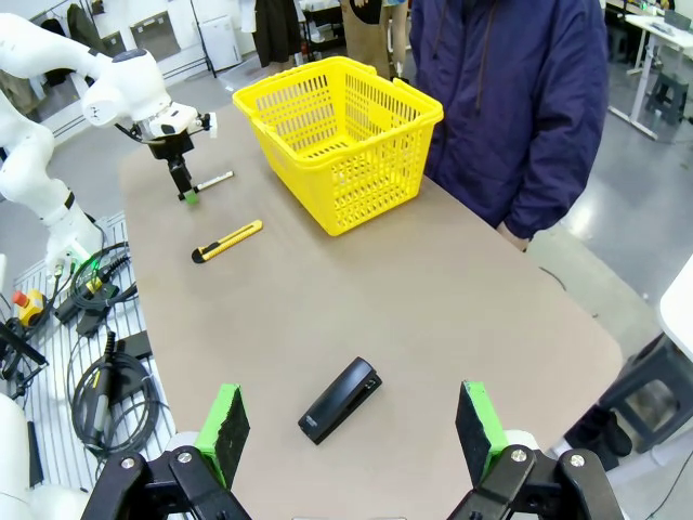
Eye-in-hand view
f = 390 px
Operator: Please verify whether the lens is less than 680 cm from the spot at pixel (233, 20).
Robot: Yep.
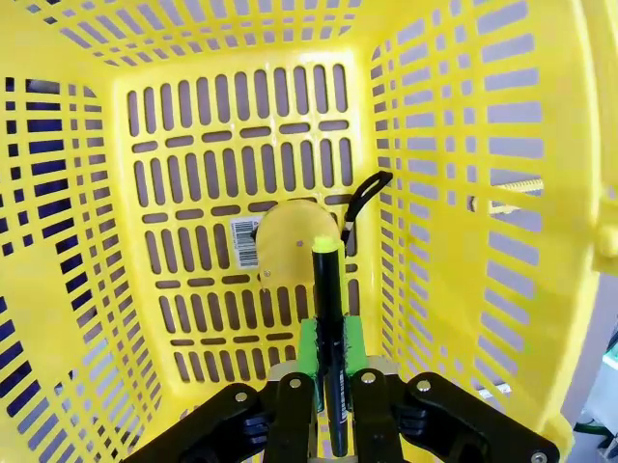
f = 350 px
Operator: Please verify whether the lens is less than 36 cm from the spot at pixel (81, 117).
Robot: Yep.
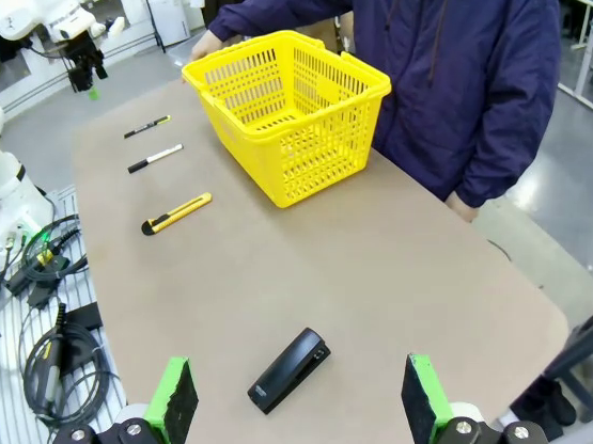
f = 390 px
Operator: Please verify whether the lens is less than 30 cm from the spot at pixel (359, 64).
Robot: Nope.
